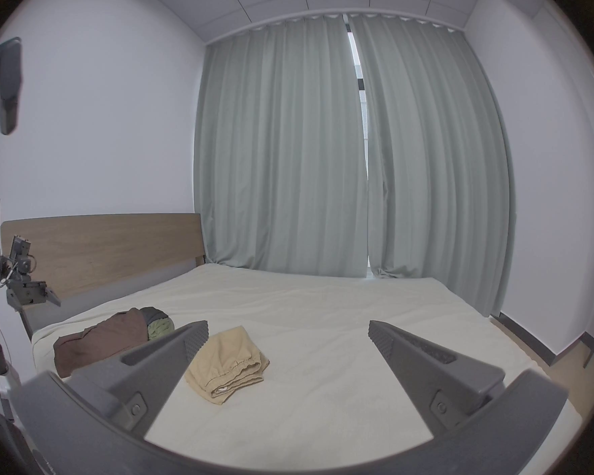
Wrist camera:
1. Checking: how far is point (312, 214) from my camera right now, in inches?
Point (312, 214) sits about 51.7 in away.
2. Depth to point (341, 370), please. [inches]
Close to 17.4 in.
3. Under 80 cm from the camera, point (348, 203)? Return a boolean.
false
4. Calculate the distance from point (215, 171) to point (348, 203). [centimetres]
Just about 114.6 cm.
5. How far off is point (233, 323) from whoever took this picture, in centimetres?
Somewhere near 67.7 cm.
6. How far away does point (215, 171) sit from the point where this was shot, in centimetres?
Close to 137.8 cm.
